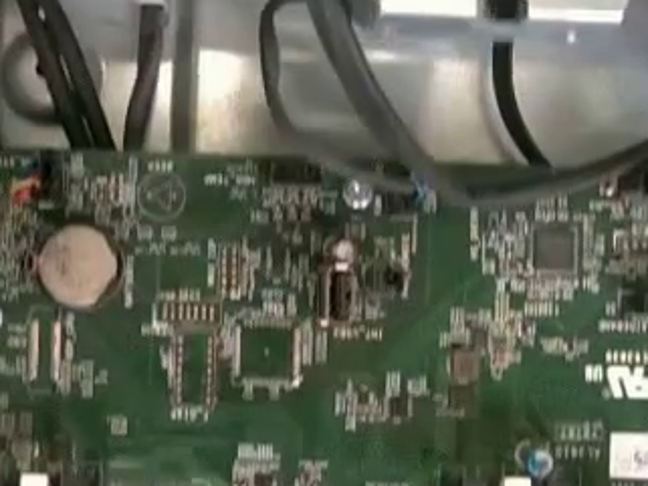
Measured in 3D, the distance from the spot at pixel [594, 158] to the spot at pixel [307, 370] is 4.0 inches.
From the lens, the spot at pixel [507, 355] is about 8.4 inches away.
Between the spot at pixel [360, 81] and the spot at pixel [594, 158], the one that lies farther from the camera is the spot at pixel [594, 158].
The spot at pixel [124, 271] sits 7.9 inches from the camera.
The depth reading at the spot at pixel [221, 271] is 8.0 inches.
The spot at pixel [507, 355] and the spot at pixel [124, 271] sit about 4.0 inches from each other.
